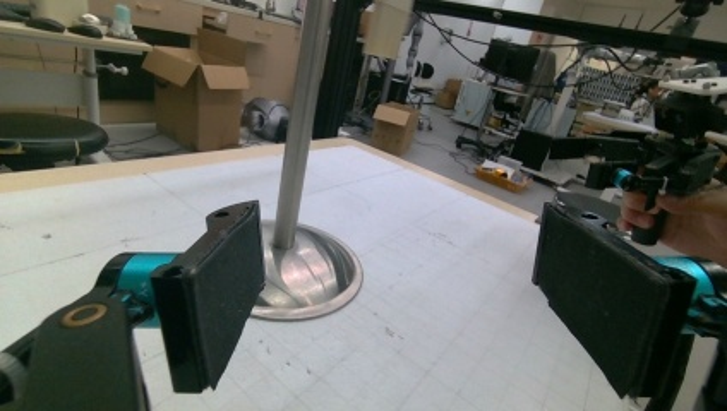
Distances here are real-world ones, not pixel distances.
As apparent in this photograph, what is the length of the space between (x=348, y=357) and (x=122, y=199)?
0.286m

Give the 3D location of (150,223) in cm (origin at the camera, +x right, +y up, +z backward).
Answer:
(-20.1, -1.7, -34.8)

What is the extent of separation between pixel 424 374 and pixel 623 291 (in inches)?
8.26

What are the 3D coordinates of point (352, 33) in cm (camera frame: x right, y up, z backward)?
(-4.5, 67.0, -144.6)

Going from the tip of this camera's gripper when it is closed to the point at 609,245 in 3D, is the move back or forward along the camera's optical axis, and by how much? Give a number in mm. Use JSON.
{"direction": "back", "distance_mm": 37}

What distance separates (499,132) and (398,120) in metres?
1.254

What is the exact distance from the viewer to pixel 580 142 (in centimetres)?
40.7

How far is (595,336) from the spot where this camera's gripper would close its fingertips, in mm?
57

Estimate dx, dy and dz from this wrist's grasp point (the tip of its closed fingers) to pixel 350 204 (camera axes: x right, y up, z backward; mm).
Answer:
(-27, 8, -371)

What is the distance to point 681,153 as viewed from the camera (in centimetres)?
33.3

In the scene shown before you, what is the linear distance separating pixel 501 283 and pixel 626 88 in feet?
11.976

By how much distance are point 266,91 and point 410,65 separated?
146.5 centimetres

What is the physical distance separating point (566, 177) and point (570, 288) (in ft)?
12.602

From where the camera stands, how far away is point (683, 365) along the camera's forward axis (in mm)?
65

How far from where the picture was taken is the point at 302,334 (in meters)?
0.265

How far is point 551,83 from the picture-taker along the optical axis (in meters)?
3.573

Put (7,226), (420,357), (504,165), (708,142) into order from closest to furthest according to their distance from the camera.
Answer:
(420,357) → (7,226) → (708,142) → (504,165)

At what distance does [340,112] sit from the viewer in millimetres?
1574

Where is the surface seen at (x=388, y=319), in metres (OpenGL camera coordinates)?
(0.020, -0.092, -0.300)

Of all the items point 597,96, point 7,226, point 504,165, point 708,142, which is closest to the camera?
point 7,226

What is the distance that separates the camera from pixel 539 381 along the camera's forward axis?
27.3 cm

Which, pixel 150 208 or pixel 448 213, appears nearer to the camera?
pixel 150 208

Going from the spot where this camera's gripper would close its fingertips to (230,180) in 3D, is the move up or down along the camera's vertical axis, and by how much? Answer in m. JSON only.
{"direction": "up", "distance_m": 0.038}

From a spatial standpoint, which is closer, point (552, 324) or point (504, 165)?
point (552, 324)

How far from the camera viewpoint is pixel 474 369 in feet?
0.886

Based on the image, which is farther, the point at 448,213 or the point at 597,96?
the point at 597,96

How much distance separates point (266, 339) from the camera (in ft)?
0.833
